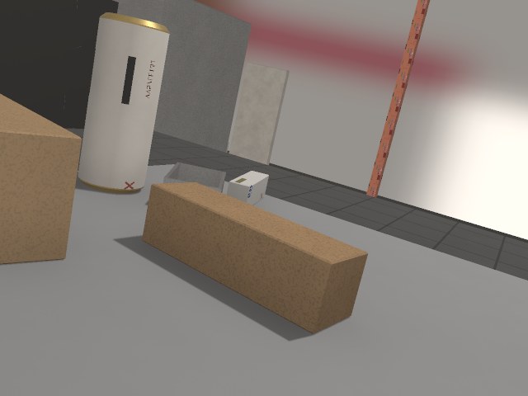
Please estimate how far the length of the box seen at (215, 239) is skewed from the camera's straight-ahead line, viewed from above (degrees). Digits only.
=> 54
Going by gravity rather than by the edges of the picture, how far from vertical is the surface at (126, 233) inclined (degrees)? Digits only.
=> 90
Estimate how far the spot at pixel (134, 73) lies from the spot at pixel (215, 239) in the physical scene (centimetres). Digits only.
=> 17.1
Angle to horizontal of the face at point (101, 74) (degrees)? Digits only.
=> 90
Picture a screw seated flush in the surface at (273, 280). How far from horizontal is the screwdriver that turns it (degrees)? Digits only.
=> 0
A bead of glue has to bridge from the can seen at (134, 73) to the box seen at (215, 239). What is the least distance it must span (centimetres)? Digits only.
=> 8.9
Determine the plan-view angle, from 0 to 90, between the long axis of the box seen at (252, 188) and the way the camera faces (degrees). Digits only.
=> 11
